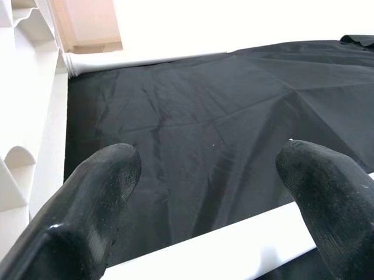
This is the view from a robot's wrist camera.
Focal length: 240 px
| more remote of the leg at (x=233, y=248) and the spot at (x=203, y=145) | the spot at (x=203, y=145) |
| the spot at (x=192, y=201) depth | 203 millimeters |
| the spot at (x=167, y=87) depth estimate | 409 millimeters |
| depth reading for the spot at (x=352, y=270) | 62 millimeters |
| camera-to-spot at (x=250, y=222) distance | 167 millimeters |
